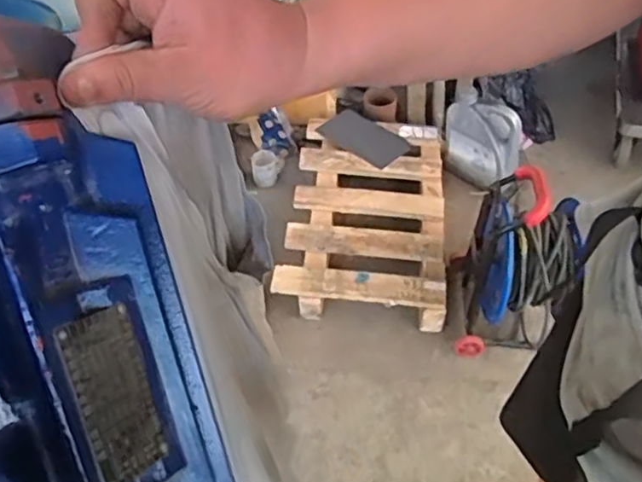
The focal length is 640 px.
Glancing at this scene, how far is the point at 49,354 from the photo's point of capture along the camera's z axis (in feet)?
0.922

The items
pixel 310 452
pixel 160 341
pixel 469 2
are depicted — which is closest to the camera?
pixel 160 341

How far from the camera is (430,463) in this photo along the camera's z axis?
1536 millimetres

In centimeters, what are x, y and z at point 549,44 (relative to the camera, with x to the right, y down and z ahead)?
(14.7, -12.6, 41.1)

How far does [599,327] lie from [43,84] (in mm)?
425

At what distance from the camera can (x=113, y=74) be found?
34.1 cm

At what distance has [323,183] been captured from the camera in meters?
2.034

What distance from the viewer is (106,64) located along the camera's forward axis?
34.2 cm

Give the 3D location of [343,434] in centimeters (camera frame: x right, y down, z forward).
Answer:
(5.6, 48.3, 160.1)

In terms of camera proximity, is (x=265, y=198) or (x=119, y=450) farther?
(x=265, y=198)

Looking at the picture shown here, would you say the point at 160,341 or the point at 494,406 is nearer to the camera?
the point at 160,341

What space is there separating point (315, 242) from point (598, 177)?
1.059m

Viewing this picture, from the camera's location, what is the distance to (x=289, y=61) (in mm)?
357

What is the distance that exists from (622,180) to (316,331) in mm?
1142

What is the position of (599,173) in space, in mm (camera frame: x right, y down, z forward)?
(956, -231, 2189)

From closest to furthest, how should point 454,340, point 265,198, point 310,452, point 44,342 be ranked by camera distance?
point 44,342 < point 310,452 < point 454,340 < point 265,198

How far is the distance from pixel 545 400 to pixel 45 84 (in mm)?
758

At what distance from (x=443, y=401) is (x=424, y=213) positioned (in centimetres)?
59.8

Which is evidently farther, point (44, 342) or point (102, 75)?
point (102, 75)

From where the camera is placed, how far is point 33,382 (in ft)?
0.958

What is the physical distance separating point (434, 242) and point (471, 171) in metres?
0.450

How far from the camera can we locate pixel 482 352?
5.555 feet

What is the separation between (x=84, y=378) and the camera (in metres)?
0.290
